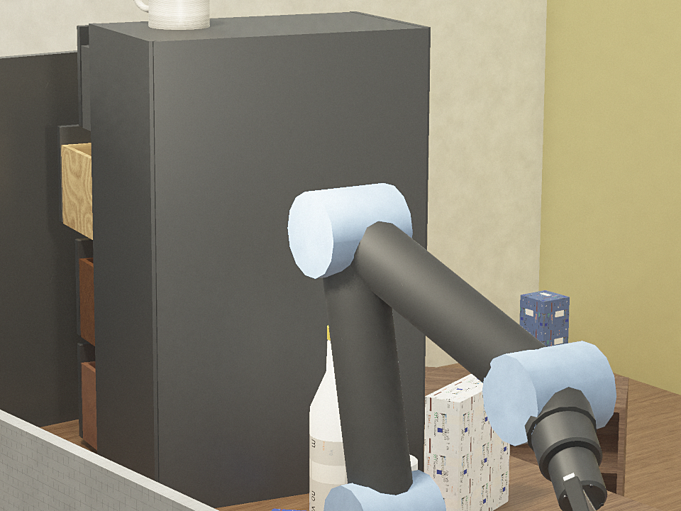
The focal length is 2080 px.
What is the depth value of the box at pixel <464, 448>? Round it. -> 2.9 meters
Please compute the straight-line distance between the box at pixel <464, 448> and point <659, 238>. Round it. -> 4.0 meters
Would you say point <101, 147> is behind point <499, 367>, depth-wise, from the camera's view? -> yep
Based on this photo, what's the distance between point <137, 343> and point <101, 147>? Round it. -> 0.3 meters
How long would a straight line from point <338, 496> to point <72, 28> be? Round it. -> 3.7 meters
